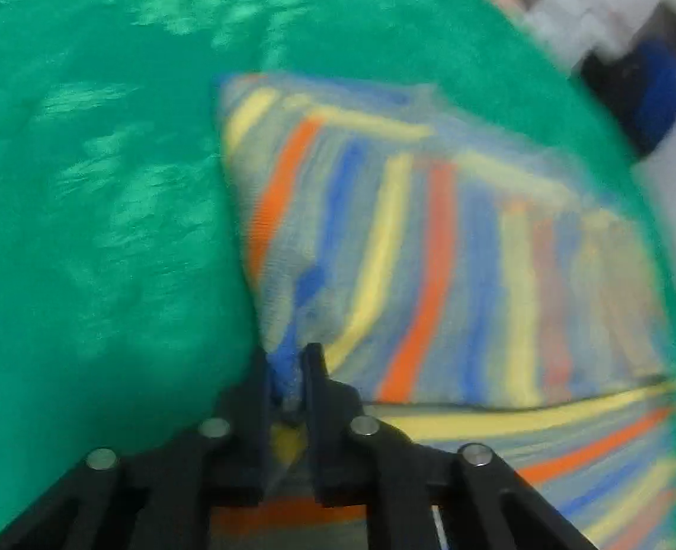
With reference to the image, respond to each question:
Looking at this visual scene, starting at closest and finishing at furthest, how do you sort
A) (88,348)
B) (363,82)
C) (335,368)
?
(88,348)
(335,368)
(363,82)

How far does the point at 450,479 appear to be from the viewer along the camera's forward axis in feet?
0.225

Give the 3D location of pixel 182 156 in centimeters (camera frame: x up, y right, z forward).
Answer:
(4.6, -6.0, 12.8)

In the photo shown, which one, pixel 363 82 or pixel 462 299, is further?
pixel 363 82

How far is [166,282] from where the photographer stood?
0.106 meters

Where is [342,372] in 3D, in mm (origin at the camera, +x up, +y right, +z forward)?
(-31, 2, 115)

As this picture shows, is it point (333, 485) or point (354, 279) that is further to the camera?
point (354, 279)

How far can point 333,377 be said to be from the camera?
0.371 feet

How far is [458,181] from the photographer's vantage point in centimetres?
18.5

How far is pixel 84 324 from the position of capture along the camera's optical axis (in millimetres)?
89

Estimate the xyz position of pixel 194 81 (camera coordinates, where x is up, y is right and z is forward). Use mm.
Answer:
(94, -67, 150)

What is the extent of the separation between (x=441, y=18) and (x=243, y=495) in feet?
1.579

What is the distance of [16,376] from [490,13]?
29.63 inches

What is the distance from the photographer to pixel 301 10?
8.97 inches

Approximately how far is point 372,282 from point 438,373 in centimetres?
4.2

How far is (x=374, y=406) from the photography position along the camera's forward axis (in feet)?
0.376

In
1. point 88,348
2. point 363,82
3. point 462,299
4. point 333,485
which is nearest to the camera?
point 333,485

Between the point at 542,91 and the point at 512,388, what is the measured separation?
1.313ft

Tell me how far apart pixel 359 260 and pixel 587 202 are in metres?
0.247

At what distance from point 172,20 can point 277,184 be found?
148mm

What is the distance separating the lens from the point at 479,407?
0.421ft

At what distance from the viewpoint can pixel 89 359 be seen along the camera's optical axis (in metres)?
0.086

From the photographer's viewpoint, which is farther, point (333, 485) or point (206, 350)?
point (206, 350)
